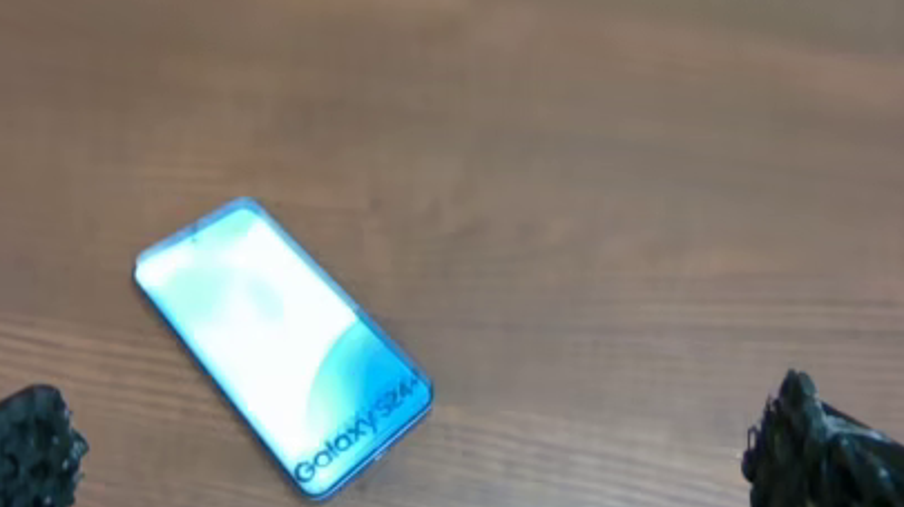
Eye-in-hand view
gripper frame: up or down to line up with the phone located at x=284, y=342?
down
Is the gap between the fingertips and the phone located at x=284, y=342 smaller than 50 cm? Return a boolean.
true
